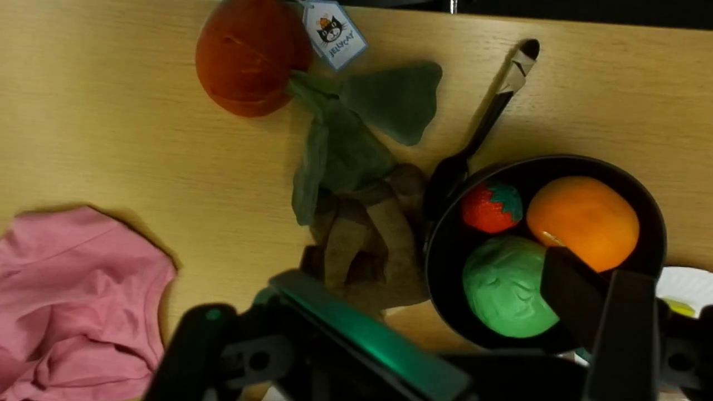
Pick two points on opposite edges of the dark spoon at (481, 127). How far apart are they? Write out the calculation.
True span ≈ 15.6 cm
Endpoints: (423, 213), (539, 42)
Span in pixels = √((539 − 423)² + (213 − 42)²) = 207 px
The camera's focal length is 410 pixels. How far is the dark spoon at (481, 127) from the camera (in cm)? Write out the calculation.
Distance from the camera = focal length × true span ÷ span in pixels = 410 × 15.6 ÷ 207 = 30.9 cm
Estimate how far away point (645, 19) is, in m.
0.295
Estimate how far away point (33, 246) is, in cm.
38.8
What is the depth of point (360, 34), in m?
0.311
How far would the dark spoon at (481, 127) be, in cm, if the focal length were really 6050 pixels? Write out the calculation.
Distance from the camera = focal length × true span ÷ span in pixels = 6050 × 15.6 ÷ 207 = 455.9 cm
